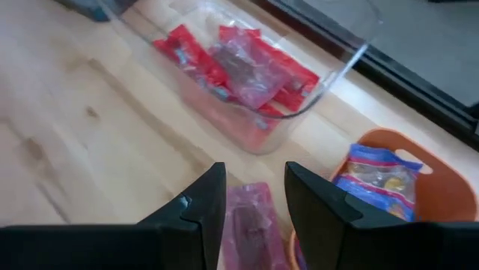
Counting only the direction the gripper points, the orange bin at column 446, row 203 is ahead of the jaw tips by 8.4 centimeters.
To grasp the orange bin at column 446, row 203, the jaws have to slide right.
